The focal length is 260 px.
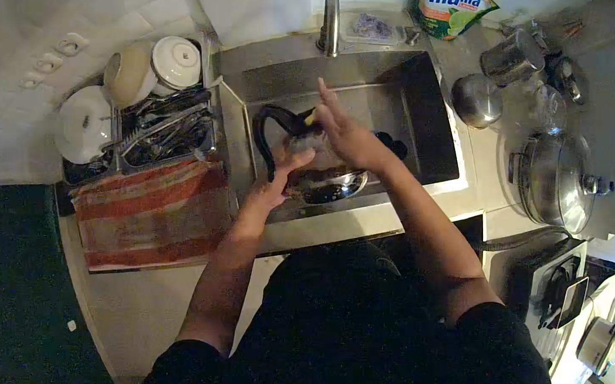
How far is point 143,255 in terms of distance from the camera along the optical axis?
0.57 m

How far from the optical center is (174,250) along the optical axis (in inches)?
22.62

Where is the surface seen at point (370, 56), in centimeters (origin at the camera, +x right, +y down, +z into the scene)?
(21.1, -44.0, 74.5)

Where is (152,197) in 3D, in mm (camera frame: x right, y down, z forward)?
(-380, 9, 556)

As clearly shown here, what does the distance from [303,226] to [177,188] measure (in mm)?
313

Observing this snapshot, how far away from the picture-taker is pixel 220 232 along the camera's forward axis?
22.78 inches

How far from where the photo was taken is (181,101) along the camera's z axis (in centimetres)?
49.2

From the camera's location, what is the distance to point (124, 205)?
1.818ft

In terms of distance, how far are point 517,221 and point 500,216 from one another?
0.264 ft

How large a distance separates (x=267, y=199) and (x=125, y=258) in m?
0.48

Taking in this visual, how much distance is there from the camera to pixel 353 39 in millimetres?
561

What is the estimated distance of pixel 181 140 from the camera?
498 millimetres

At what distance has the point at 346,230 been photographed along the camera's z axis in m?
0.58

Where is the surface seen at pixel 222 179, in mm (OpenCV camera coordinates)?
(-193, -30, 570)

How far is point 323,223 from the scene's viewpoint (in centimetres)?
58.5
